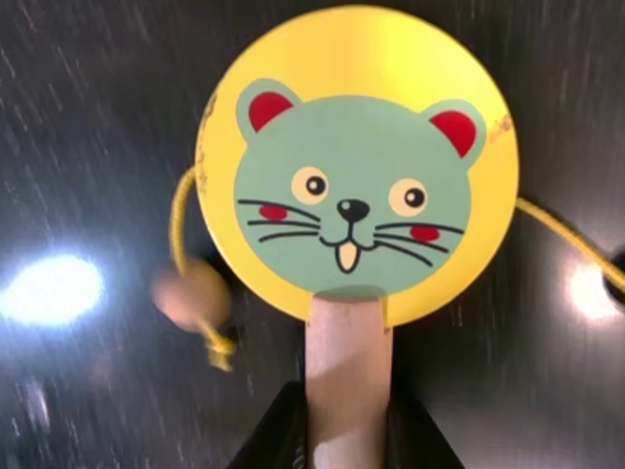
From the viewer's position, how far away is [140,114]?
9.0 centimetres

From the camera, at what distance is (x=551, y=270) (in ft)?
0.270

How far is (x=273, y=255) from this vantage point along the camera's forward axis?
0.252 ft

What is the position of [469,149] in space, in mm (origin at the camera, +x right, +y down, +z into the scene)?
(22, -12, 68)

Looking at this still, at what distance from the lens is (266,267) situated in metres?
0.078

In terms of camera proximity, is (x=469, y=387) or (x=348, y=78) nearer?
(x=348, y=78)

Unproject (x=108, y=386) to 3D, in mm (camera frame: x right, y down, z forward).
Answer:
(-43, 32, 108)

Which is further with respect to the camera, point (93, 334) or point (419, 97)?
point (93, 334)

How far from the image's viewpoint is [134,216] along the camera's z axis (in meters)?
0.095

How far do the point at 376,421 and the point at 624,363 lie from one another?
4.6 centimetres

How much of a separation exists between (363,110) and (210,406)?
0.069 metres

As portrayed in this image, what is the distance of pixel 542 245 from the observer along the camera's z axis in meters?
0.081

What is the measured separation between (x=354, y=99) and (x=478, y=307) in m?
0.043

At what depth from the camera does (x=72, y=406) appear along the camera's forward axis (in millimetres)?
111

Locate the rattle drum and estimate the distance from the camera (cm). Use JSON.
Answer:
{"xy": [357, 211], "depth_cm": 7.2}

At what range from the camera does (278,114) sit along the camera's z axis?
2.83 inches

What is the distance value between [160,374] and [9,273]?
0.119 feet
